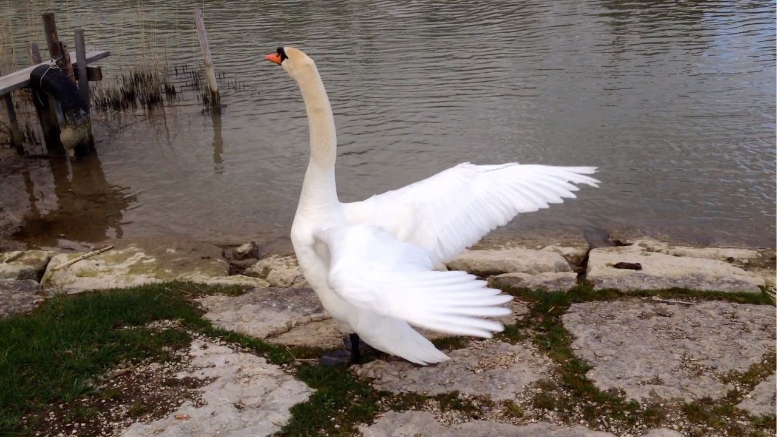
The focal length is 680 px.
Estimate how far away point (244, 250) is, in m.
8.414
